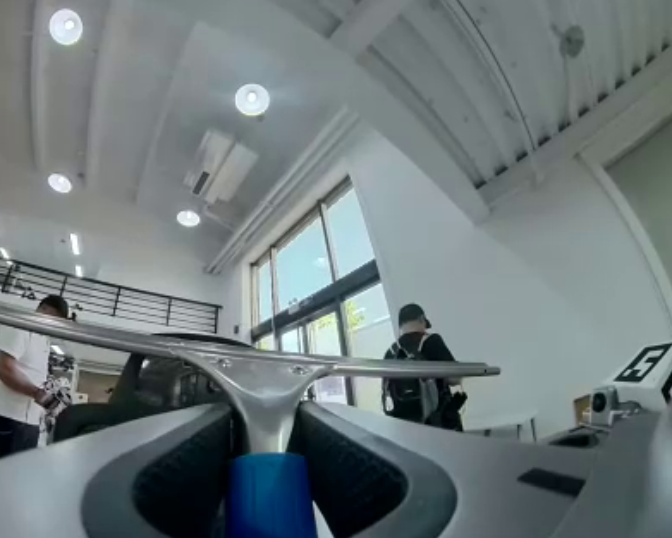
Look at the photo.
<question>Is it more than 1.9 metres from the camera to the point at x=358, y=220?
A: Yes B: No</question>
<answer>A: Yes</answer>
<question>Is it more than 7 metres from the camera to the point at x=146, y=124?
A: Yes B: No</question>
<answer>B: No</answer>
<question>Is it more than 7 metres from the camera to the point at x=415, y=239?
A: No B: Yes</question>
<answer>A: No</answer>
